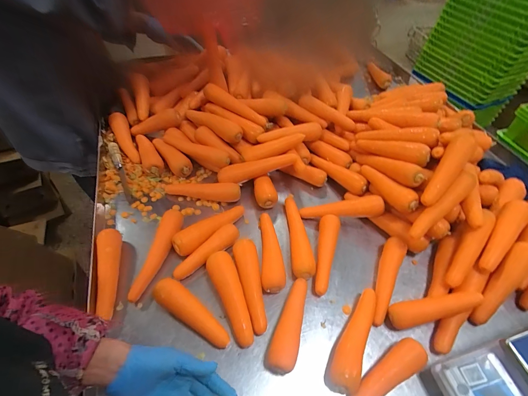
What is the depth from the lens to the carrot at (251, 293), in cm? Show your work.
Opposite edges: (241, 238), (264, 332)
Real size across the view ≈ 18.6 cm
Apparent size = √((264 − 241)² + (332 − 238)²) = 97 px
Focal length ≈ 280 px
Distance = focal length × real size ÷ apparent size = 280 × 18.6 ÷ 97 = 53.7 cm
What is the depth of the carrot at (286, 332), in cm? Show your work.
Opposite edges: (302, 278), (276, 373)
Real size across the view ≈ 17.7 cm
Apparent size = √((302 − 276)² + (373 − 278)²) = 98 px
Distance = focal length × real size ÷ apparent size = 280 × 17.7 ÷ 98 = 50.6 cm
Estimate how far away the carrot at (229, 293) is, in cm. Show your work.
Opposite edges: (215, 253), (251, 344)
Real size across the view ≈ 18.2 cm
Apparent size = √((251 − 215)² + (344 − 253)²) = 98 px
Distance = focal length × real size ÷ apparent size = 280 × 18.2 ÷ 98 = 52.0 cm
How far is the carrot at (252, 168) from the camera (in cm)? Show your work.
Opposite edges: (217, 177), (296, 161)
Real size across the view ≈ 20.1 cm
Apparent size = √((296 − 217)² + (177 − 161)²) = 81 px
Distance = focal length × real size ÷ apparent size = 280 × 20.1 ÷ 81 = 69.5 cm
